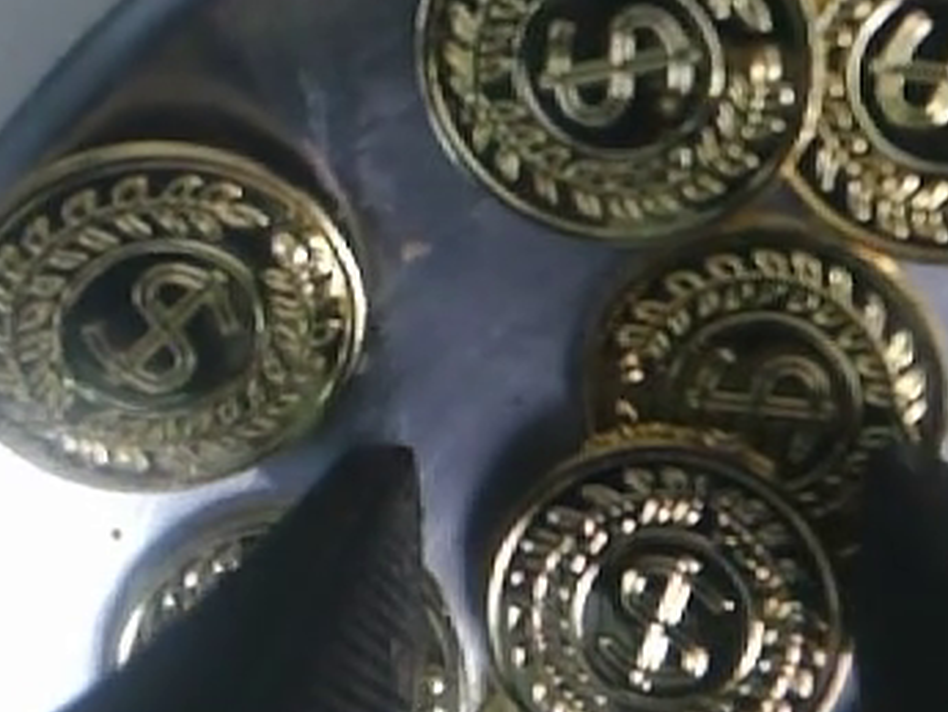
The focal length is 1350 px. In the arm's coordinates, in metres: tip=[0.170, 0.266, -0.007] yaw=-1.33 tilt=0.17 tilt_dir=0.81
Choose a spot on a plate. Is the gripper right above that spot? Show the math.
Plate: at (419, 111)
Where the gripper would land: (650, 546)
Gap right in the image ≈ -0.022 m
Gap up in the image ≈ 0.038 m
Image right, in the arm's axes = (cos(yaw), sin(yaw)) = (cos(-1.33), sin(-1.33)) = (0.238, -0.971)
Image up, in the arm's axes = (-sin(yaw), cos(yaw)) = (0.971, 0.238)
Move = gap right · image right + gap up · image up = -0.022 · (0.238, -0.971) + 0.038 · (0.971, 0.238) = (0.032, 0.030) m
Goal = tip + move = (0.170, 0.266) + (0.032, 0.030) = (0.202, 0.296) m
Length of the move = √(0.032² + 0.030²) = 0.044 m
Lined up (within 0.02 m)? 0.044 ≥ 0.02, so no
